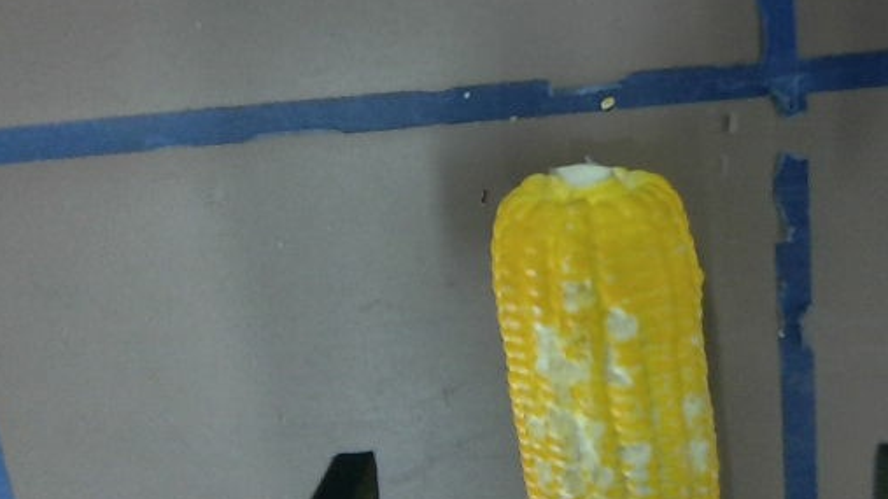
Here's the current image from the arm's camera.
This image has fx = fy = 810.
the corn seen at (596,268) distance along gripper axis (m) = 0.013
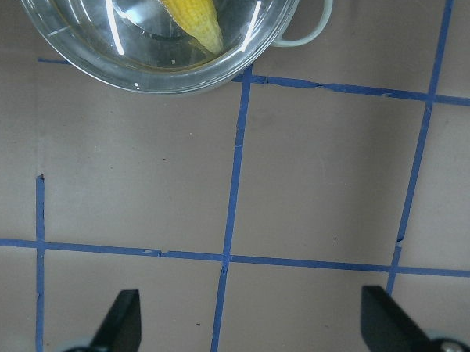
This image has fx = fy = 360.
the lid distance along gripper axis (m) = 0.259
